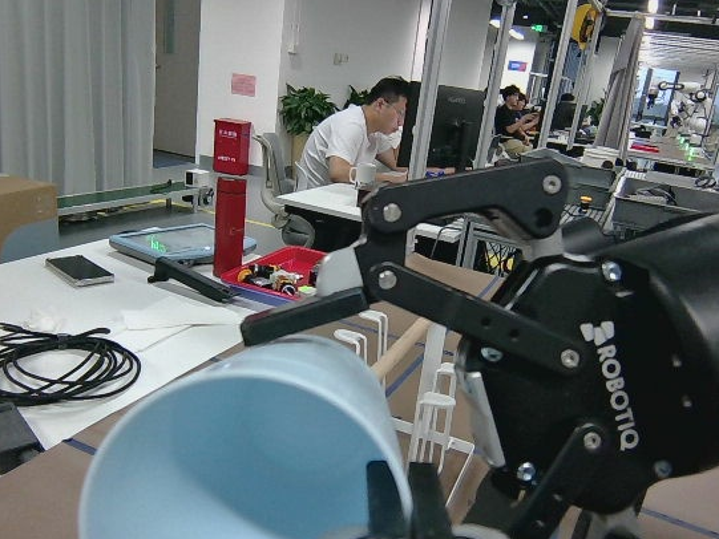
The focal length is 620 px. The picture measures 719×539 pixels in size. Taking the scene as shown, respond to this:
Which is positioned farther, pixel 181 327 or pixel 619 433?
pixel 181 327

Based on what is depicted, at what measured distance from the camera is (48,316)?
3.522 feet

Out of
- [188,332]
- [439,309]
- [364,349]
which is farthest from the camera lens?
[188,332]

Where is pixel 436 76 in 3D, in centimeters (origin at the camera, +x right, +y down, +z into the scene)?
(16.4, -41.0, 131.4)

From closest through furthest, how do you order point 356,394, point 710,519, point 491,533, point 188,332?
point 491,533 < point 356,394 < point 710,519 < point 188,332

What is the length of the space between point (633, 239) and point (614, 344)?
34 millimetres

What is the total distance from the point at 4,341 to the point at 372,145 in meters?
2.13

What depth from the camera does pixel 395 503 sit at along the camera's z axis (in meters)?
0.13

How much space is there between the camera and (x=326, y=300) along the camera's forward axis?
175mm

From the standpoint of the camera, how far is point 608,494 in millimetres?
185

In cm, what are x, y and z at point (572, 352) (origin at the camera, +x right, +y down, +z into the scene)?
(6.1, 2.4, 17.7)

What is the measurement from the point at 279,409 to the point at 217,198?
1.17 metres

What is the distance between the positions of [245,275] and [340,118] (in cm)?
163.4

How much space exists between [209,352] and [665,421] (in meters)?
0.92

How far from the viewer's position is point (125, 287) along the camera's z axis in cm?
124.6

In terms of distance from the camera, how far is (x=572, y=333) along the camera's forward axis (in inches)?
7.13

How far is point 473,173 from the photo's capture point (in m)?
0.18

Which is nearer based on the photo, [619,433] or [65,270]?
[619,433]

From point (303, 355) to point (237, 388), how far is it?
0.125 ft

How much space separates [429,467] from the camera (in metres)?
0.15

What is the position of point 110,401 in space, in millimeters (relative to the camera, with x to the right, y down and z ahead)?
(-343, 183, 850)

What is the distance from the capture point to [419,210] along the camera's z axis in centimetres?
17.5

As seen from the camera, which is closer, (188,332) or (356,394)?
(356,394)
